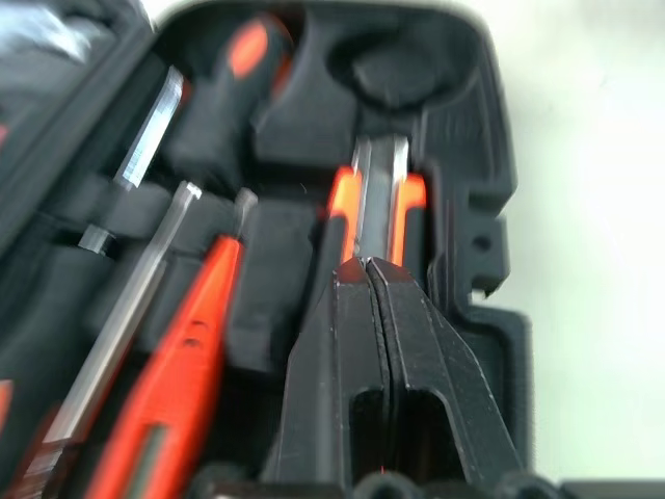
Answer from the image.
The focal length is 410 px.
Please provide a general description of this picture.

The picture shows a robot gripper positioned over a black moulded case holding several orange and black hand tools, on a pale surface.

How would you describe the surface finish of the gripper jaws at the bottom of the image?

The jaws have a smooth, dark finish with slight highlights along their edges.

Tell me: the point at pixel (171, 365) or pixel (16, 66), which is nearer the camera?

the point at pixel (171, 365)

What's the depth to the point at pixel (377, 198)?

about 12.5 centimetres

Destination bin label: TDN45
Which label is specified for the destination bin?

The destination bin is labelled TDN45.

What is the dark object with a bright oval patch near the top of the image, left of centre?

A tool handle

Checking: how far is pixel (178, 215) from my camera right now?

about 11.9 centimetres

